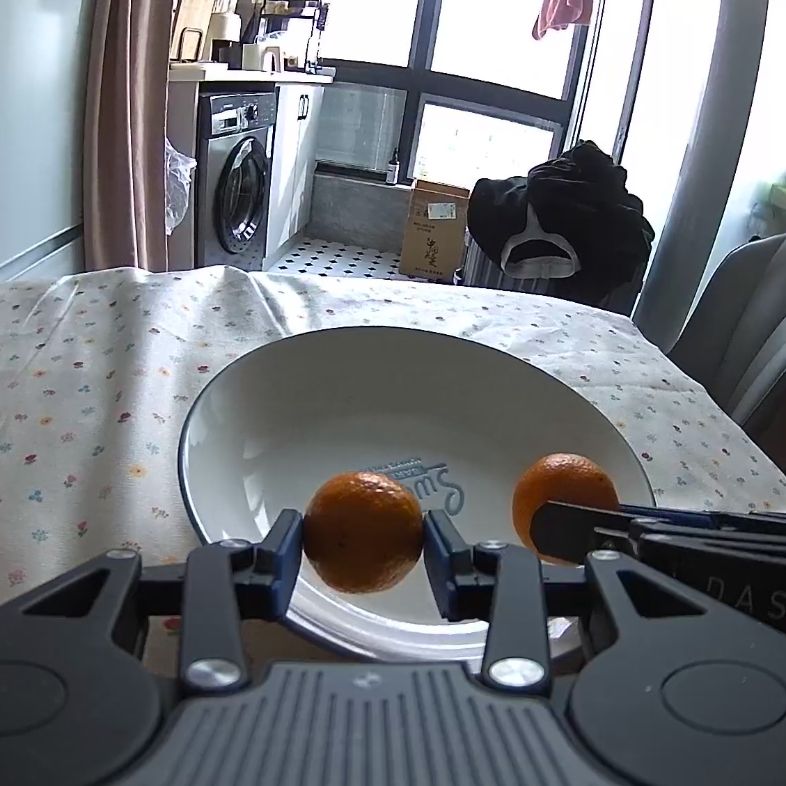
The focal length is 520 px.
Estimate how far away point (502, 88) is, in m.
2.235
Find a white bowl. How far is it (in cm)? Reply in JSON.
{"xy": [450, 415], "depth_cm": 27.6}
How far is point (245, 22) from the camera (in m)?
2.109
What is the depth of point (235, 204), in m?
1.692
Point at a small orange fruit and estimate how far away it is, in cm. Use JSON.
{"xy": [361, 529], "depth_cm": 13.6}
